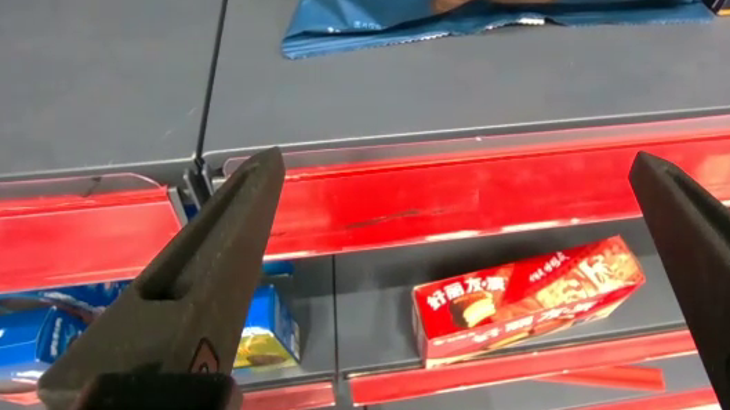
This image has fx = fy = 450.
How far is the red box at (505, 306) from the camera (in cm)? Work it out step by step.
Physical size ≈ 23.7 cm
Edges: (422, 327), (641, 272)
Size in pixels = sqrt((641 - 422)^2 + (327 - 272)^2) = 226 px
Depth = focal length * physical size / size in pixels = 450 * 23.7 / 226 = 47.2 cm
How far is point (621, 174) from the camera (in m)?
0.193
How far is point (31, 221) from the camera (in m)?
0.167
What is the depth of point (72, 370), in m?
0.061
